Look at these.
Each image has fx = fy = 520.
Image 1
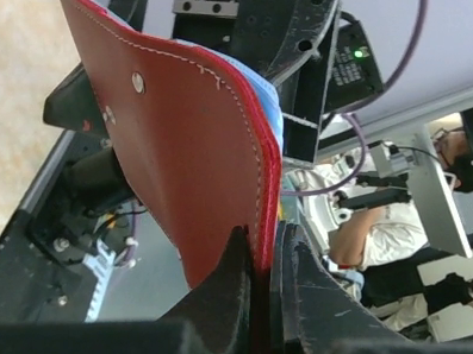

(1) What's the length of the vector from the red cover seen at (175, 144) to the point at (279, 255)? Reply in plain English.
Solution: roughly 59 mm
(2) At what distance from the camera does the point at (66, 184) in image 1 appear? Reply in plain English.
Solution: Estimated at 543 mm.
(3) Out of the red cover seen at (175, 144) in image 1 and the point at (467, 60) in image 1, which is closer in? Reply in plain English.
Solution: I'd say the red cover seen at (175, 144) in image 1.
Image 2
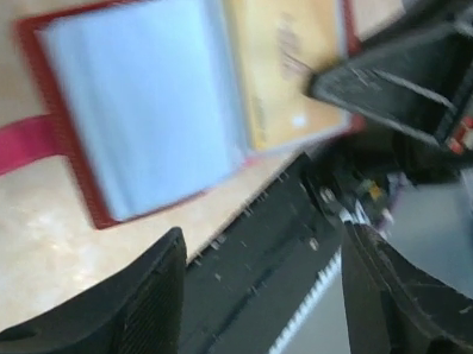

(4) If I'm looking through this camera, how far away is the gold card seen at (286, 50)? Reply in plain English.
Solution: Approximately 246 mm.
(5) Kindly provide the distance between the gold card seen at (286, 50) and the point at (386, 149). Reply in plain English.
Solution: Roughly 305 mm.
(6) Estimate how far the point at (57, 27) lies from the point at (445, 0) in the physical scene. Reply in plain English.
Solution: Around 199 mm.
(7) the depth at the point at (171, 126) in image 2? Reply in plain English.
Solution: The camera is 234 mm from the point at (171, 126) in image 2.
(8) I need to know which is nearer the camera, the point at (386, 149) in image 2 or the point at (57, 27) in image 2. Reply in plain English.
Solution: The nearer one is the point at (57, 27) in image 2.
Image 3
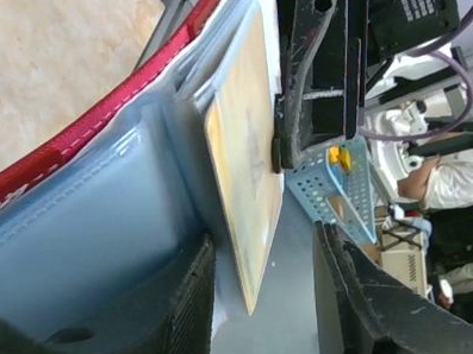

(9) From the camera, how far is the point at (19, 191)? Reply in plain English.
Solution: The point at (19, 191) sits about 96 mm away.
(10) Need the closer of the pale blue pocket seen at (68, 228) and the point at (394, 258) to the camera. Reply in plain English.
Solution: The pale blue pocket seen at (68, 228), it seems.
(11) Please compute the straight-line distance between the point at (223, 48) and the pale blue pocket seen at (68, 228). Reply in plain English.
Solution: It comes to 56 mm.
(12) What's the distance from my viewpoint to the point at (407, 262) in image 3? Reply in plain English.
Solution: Approximately 3042 mm.
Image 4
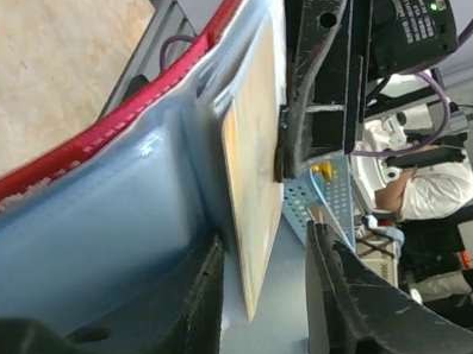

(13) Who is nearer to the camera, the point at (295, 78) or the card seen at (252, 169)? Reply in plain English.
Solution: The card seen at (252, 169).
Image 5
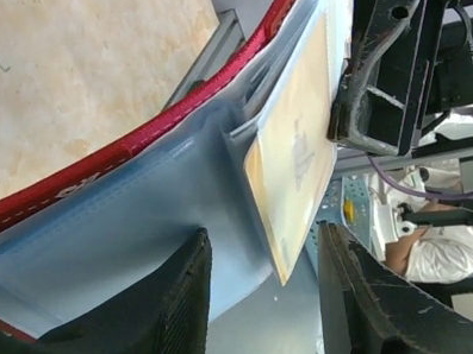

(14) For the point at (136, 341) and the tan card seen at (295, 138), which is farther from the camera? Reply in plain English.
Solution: That's the tan card seen at (295, 138).
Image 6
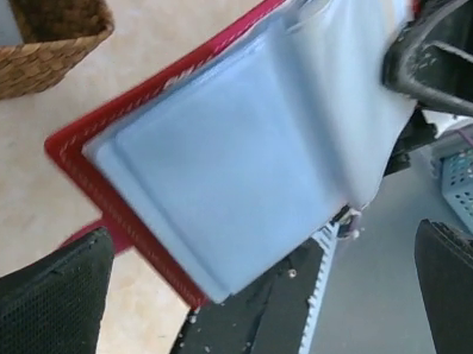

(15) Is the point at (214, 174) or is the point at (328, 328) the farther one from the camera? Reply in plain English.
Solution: The point at (328, 328) is the more distant one.
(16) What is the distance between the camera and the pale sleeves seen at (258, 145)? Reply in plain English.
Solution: Depth: 174 mm.
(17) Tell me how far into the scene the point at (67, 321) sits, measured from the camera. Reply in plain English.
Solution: I'd say 112 mm.
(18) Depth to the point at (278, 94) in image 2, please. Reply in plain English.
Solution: 255 mm from the camera.
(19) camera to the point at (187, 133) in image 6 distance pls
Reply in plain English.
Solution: That's 159 mm.
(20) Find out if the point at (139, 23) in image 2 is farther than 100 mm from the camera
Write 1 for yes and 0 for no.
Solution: 1
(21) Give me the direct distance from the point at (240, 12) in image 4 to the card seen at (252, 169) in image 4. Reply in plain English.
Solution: Just about 43 mm.
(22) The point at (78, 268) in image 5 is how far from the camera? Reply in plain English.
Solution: 117 mm from the camera.
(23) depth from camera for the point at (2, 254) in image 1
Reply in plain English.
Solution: The camera is 445 mm from the point at (2, 254) in image 1.
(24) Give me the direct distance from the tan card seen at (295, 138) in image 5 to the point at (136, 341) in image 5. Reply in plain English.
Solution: It's about 93 mm.
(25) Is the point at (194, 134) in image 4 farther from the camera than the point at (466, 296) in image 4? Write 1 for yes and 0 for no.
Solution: 0
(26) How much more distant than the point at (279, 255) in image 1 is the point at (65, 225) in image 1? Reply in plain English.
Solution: Something like 398 mm.
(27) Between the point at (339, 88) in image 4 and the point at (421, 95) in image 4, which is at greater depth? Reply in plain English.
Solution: The point at (421, 95) in image 4, it's more distant.
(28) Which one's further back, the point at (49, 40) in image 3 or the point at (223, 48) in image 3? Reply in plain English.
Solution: The farther one is the point at (49, 40) in image 3.
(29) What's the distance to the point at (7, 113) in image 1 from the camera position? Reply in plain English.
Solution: The point at (7, 113) in image 1 sits about 513 mm away.
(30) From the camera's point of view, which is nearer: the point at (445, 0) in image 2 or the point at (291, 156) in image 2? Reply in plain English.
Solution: The point at (445, 0) in image 2 is nearer.
